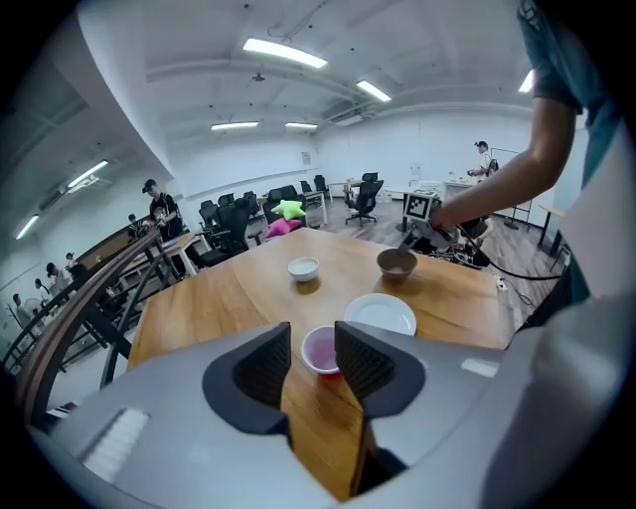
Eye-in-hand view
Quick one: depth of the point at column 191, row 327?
about 0.345m

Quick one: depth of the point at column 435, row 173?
about 3.341m

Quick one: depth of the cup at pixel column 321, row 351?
about 0.234m

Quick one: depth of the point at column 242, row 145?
about 4.250m

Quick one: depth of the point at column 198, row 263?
about 2.222m

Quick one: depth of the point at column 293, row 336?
about 0.306m

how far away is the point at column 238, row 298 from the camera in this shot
about 0.447m

